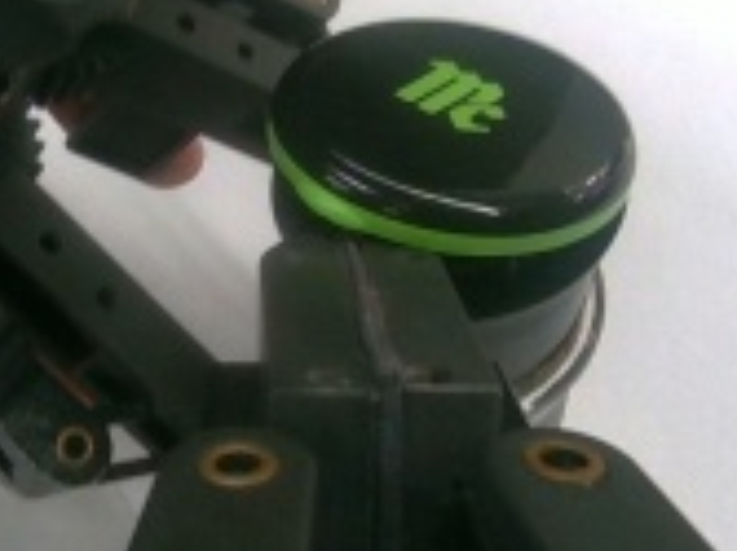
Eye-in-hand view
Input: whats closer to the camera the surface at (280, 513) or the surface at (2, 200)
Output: the surface at (280, 513)
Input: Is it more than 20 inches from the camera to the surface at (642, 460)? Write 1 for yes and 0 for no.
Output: 0
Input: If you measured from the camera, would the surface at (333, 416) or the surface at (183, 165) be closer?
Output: the surface at (333, 416)
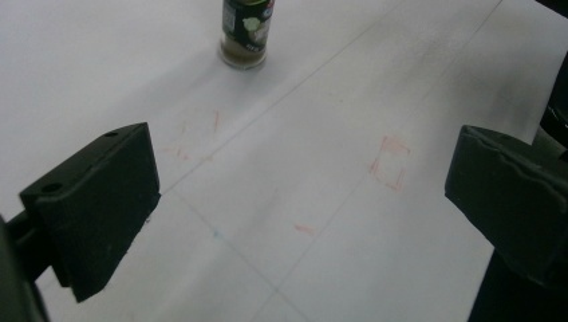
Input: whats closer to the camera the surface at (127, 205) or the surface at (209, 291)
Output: the surface at (127, 205)
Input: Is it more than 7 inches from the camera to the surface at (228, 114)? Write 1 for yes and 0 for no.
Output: 1
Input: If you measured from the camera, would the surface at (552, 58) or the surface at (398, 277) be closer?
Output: the surface at (398, 277)
